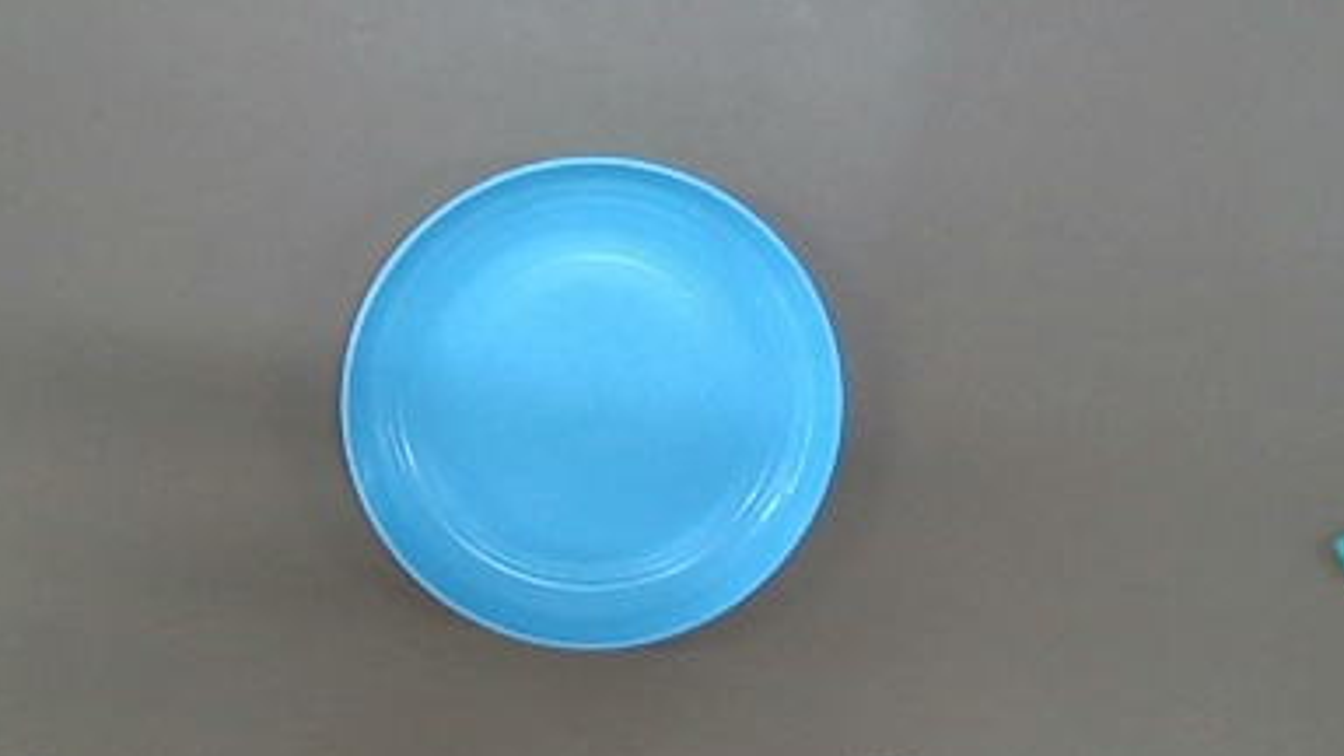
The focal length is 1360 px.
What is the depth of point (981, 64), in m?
0.545
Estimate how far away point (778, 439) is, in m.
0.548
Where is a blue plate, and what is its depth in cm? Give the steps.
Location: (589, 411)
Edge pixels: (344, 402), (841, 402)
Apparent span = 841 − 344 = 497 px
Real span ≈ 19.6 cm
Distance from the camera = focal length × real span / apparent span = 1360 × 19.6 / 497 = 53.6 cm
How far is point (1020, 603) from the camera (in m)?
0.571
